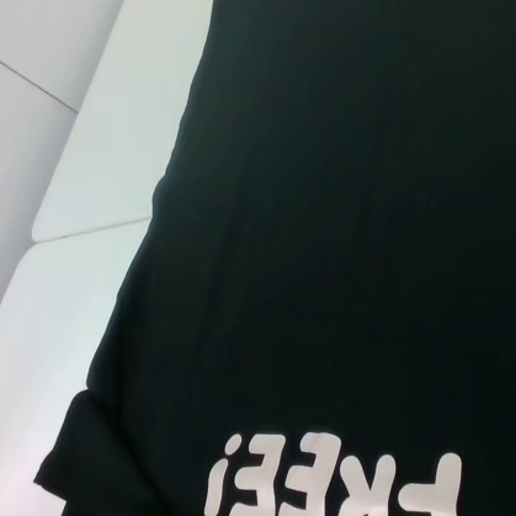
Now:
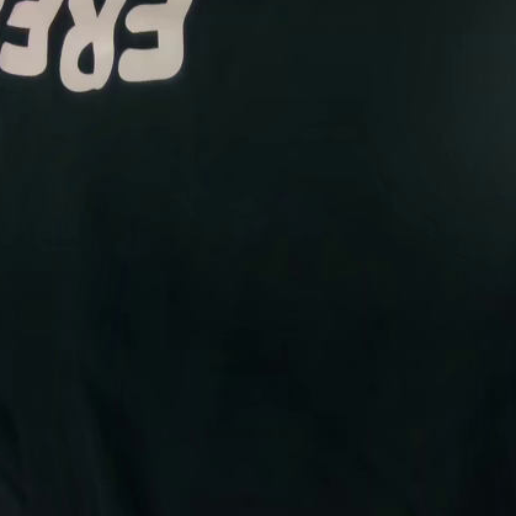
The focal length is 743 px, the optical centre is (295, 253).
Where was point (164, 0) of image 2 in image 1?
[432, 481]
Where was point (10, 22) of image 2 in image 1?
[288, 484]
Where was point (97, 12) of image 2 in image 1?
[369, 486]
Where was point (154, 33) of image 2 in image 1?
[427, 514]
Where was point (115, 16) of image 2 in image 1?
[387, 492]
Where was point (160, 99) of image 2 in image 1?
out of view
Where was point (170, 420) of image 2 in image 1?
out of view
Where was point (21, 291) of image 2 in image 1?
out of view
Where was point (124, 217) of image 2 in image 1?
out of view
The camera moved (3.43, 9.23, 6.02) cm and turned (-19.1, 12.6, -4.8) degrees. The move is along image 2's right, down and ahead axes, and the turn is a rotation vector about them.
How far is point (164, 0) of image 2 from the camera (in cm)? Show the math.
In image 1: (432, 481)
Lens distortion: small
Without the rotation = (432, 481) rotated by (19.1, -12.6, 4.8) degrees = (255, 228)
Parallax in y = 228 - 0 = 228 px
Pixels from centre = 228 - 253 = -25 px
Depth = (focal length * move down - pixels from centre * move ahead) / parallax = (743 * 9.23 - (-25) * 6.02) / 228 = (6857.89 - (-150.5)) / 228 = 7008.39 / 228 = 30.7 cm
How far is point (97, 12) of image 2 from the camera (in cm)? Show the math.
In image 1: (369, 486)
Lens distortion: small
Without the rotation = (369, 486) rotated by (19.1, -12.6, 4.8) degrees = (195, 229)
Parallax in y = 229 - 12 = 217 px
Pixels from centre = 229 - 253 = -24 px
Depth = (focal length * move down - pixels from centre * move ahead) / parallax = (743 * 9.23 - (-24) * 6.02) / 217 = (6857.89 - (-144.48)) / 217 = 7002.37 / 217 = 32.3 cm
